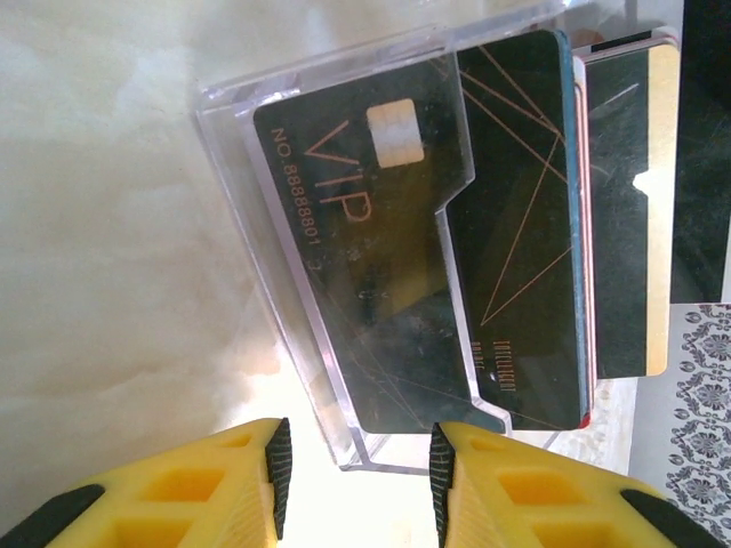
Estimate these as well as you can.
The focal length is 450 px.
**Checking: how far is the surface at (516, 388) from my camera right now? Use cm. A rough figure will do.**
10 centimetres

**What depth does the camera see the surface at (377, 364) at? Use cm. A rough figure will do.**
10 centimetres

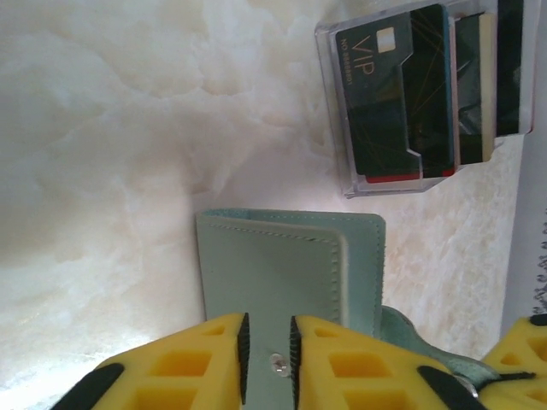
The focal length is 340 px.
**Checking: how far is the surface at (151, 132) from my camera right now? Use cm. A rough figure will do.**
13 centimetres

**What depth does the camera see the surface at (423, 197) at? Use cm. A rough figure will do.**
31 centimetres

